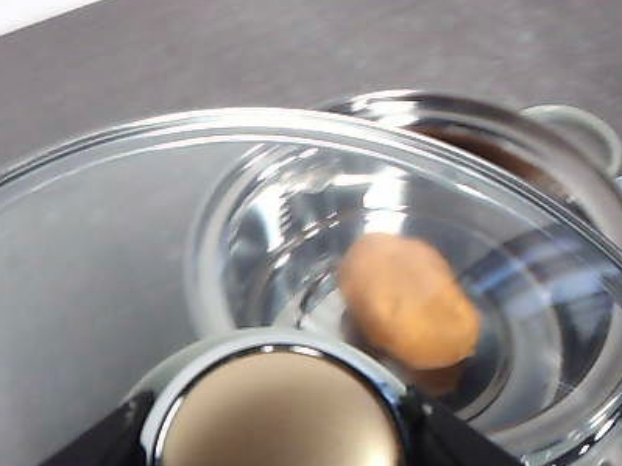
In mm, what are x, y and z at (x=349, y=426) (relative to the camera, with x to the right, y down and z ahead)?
(6, 29, 105)

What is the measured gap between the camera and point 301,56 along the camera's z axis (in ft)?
2.260

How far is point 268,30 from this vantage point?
718 millimetres

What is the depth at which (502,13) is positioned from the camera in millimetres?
710

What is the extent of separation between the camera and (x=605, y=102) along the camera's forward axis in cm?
62.8

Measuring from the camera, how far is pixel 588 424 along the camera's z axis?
29.2cm

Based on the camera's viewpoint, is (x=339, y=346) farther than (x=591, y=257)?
No

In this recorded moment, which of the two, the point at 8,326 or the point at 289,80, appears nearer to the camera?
the point at 8,326

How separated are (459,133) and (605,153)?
0.085m

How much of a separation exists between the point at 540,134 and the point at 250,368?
1.170 feet

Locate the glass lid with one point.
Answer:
(2, 332)

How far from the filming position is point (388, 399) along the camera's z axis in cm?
11.0

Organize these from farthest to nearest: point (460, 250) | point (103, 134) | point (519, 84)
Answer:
point (519, 84) > point (460, 250) > point (103, 134)

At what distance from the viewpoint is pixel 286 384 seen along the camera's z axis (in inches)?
4.24

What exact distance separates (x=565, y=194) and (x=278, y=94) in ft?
1.046

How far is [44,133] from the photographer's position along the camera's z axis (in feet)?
2.130

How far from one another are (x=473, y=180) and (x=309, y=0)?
1.962 ft

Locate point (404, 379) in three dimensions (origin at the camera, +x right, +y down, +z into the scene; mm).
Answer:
(37, 58, 278)
